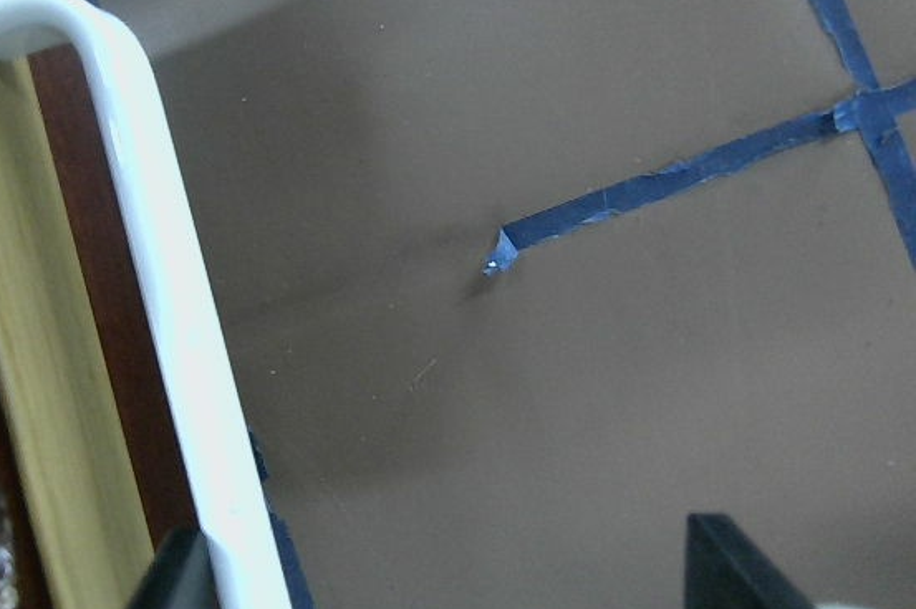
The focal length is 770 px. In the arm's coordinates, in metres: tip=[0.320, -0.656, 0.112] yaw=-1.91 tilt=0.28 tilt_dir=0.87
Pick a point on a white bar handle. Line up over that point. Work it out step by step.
White bar handle: pixel (15, 23)
Going straight down, the gripper lands at: (508, 428)
Gap right in the image ≈ -0.071 m
Gap up in the image ≈ 0.104 m
Image right, in the arm's axes = (cos(yaw), sin(yaw)) = (cos(-1.91), sin(-1.91)) = (-0.333, -0.943)
Image up, in the arm's axes = (-sin(yaw), cos(yaw)) = (0.943, -0.333)
Move = gap right * image right + gap up * image up = -0.071 * (-0.333, -0.943) + 0.104 * (0.943, -0.333) = (0.122, 0.032) m
New position = tip + move = (0.320, -0.656) + (0.122, 0.032) = (0.442, -0.624) m
Length of the move = sqrt(0.122^2 + 0.032^2) = 0.126 m
Lined up already (within 0.02 m)? 0.126 >= 0.02, so no
